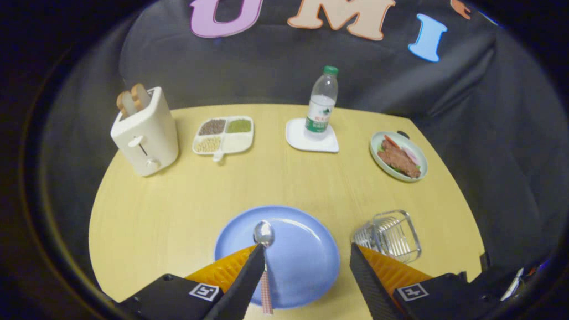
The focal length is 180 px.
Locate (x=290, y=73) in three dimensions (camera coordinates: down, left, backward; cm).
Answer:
(-37.4, -0.9, -61.2)

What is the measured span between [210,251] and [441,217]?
1.817 ft

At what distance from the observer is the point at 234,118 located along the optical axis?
0.523 meters

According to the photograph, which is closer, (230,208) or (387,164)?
(230,208)

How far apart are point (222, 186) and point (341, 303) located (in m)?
0.351

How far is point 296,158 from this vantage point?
454 millimetres

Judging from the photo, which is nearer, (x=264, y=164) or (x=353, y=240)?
(x=353, y=240)

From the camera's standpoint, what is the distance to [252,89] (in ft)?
2.169

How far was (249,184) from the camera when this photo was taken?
0.386m

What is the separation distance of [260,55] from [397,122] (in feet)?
2.112

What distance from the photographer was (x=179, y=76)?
22.11 inches

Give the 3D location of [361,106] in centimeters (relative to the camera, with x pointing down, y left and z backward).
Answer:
(-28.2, -33.1, -72.6)

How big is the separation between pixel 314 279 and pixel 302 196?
7.64 inches

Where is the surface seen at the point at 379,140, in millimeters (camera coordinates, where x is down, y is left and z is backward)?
(-77, -298, -520)

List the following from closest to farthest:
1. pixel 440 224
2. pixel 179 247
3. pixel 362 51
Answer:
pixel 179 247, pixel 440 224, pixel 362 51

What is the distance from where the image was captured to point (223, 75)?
596 millimetres

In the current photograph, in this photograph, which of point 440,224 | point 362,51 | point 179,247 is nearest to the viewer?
point 179,247

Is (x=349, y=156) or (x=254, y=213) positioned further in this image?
(x=349, y=156)

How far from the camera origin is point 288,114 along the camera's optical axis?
0.599 meters

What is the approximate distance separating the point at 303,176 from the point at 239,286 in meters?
0.347

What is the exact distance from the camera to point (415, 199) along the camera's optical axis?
1.222 feet

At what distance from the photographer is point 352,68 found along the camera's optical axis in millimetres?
585

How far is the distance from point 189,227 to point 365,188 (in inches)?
15.83
